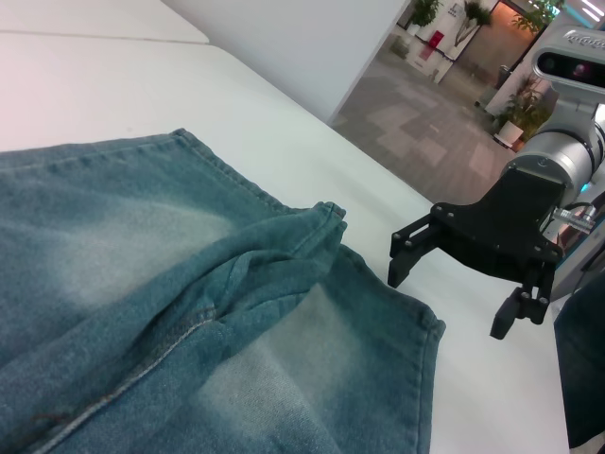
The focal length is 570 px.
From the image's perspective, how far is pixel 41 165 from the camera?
0.37m

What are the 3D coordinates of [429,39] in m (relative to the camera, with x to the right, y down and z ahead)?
(1.435, -2.053, 6.238)

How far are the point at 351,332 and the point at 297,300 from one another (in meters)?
0.06

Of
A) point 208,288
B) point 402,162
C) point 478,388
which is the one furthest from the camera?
point 402,162

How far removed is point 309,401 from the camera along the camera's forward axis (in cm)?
32.7

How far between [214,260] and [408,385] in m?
0.16

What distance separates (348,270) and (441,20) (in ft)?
20.62

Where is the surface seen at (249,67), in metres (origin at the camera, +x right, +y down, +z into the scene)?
(-0.071, -0.247, 0.878)

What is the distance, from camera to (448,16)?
613.2 cm

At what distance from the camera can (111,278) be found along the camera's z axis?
1.055ft

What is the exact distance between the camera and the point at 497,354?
1.700 feet

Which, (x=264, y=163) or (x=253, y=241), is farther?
(x=264, y=163)

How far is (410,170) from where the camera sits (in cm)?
348.8

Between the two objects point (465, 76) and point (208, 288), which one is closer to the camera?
point (208, 288)

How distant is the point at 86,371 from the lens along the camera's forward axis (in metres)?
0.23

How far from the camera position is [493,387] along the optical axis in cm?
46.4

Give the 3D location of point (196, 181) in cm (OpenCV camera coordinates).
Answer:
(-8.2, -4.0, 47.2)

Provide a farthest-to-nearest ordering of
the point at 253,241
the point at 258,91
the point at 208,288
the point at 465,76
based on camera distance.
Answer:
the point at 465,76 → the point at 258,91 → the point at 253,241 → the point at 208,288

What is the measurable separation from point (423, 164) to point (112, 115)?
3442 millimetres

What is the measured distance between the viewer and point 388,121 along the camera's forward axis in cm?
422.1

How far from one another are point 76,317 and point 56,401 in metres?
0.07

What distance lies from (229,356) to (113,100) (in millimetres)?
306

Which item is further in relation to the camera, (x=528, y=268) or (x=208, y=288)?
(x=528, y=268)
